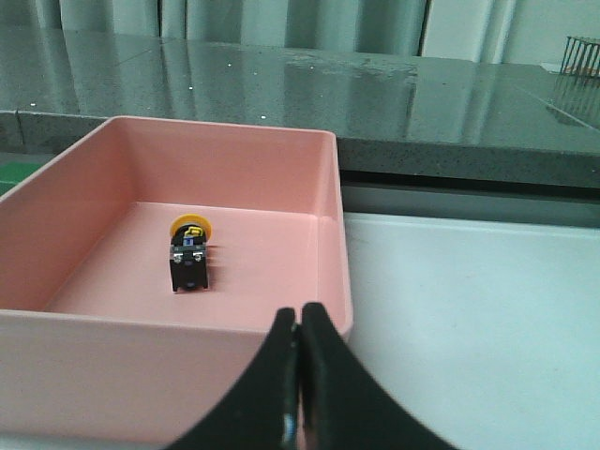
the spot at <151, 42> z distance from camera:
0.972 m
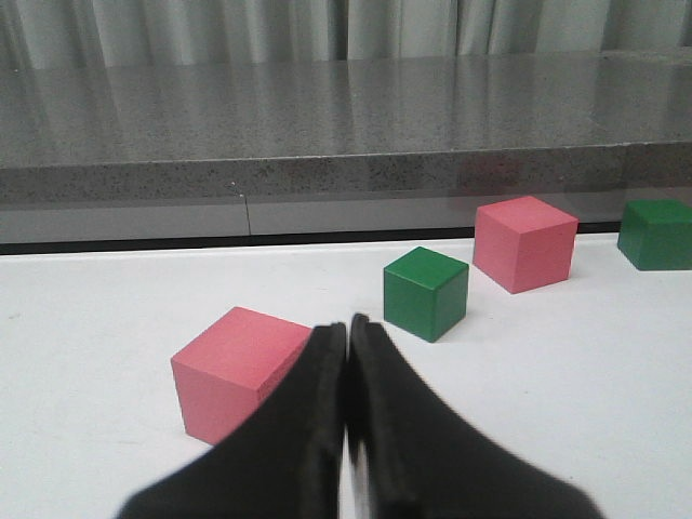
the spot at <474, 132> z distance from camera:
0.577 m
